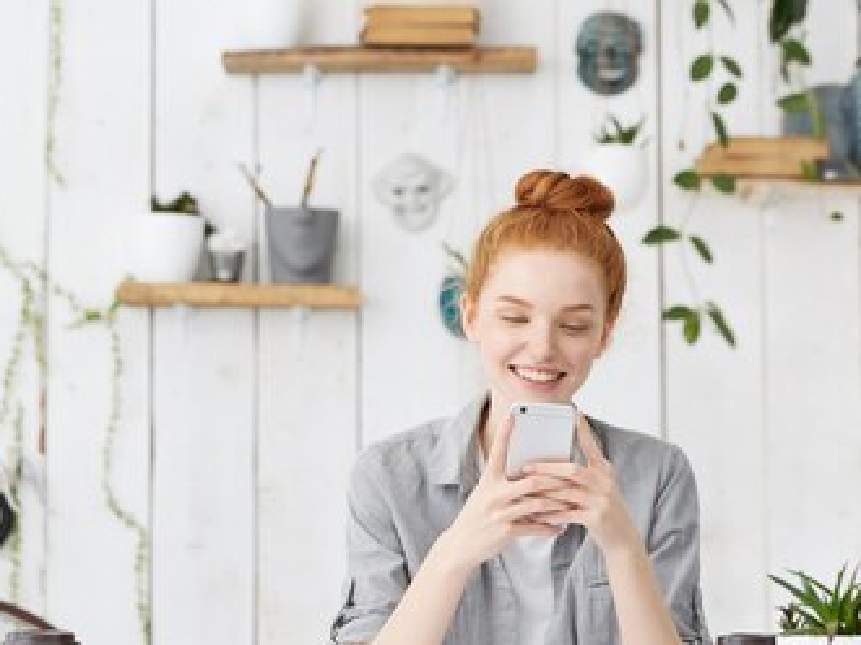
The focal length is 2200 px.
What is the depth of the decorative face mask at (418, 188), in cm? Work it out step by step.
Edge pixels: (381, 168), (435, 221)
Actual size ≈ 14.0 cm
Size in the image = √((435 - 381)² + (221 - 168)²) = 76 px
Depth = focal length · actual size / size in the image = 2200 · 14.0 / 76 = 405.3 cm
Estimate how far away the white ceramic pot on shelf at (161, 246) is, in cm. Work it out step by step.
Edge pixels: (126, 247), (204, 246)
Actual size ≈ 14.0 cm
Size in the image = √((204 - 126)² + (247 - 246)²) = 78 px
Depth = focal length · actual size / size in the image = 2200 · 14.0 / 78 = 394.9 cm
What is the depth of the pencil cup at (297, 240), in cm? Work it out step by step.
Edge pixels: (300, 205), (300, 283)
Actual size ≈ 14.0 cm
Size in the image = 283 - 205 = 78 px
Depth = focal length · actual size / size in the image = 2200 · 14.0 / 78 = 394.9 cm
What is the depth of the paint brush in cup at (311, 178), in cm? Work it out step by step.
Edge pixels: (317, 149), (303, 207)
Actual size ≈ 11.0 cm
Size in the image = √((317 - 303)² + (207 - 149)²) = 60 px
Depth = focal length · actual size / size in the image = 2200 · 11.0 / 60 = 403.3 cm
